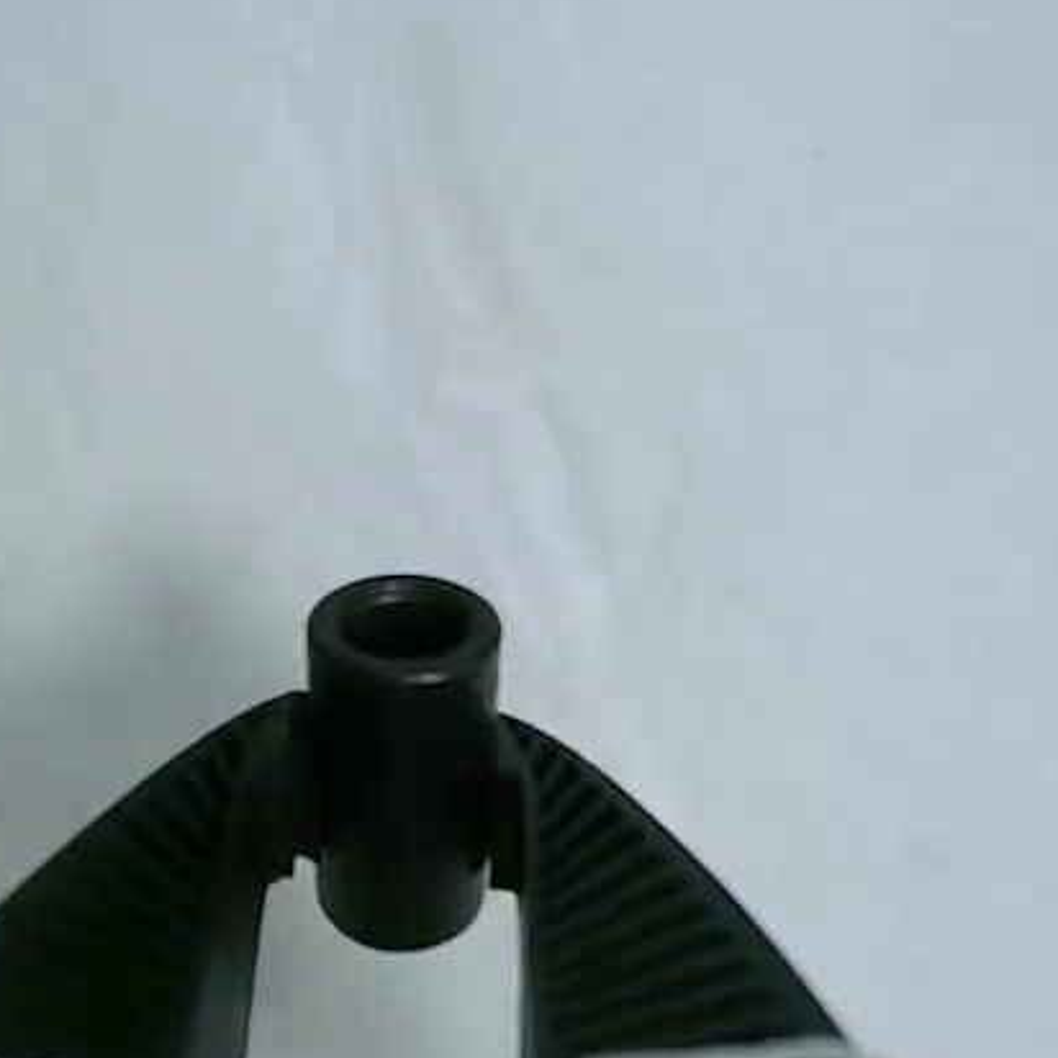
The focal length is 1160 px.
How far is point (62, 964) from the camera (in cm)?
8.8
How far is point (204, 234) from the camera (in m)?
0.179
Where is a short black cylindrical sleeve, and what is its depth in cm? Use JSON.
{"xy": [404, 733], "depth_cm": 11.4}
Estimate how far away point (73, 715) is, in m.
0.172
